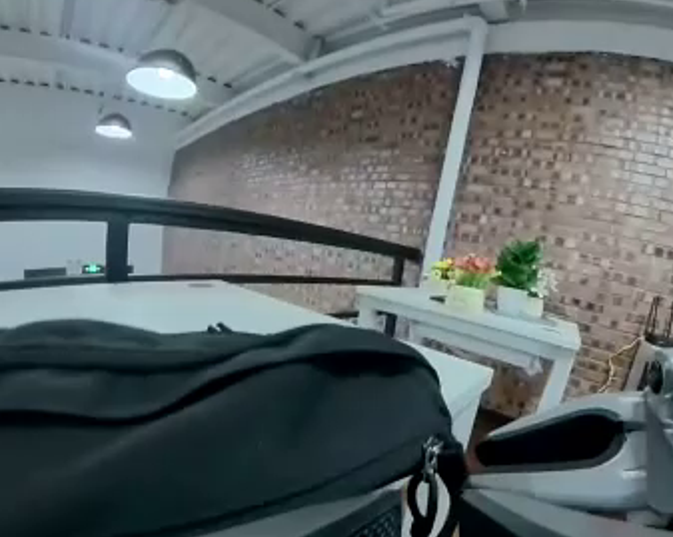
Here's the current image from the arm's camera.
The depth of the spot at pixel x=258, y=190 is 3.50 m.
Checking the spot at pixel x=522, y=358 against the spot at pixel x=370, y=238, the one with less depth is the spot at pixel x=522, y=358.
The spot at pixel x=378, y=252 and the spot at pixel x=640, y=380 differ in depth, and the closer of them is the spot at pixel x=640, y=380.
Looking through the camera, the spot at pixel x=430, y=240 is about 1.75 m away.
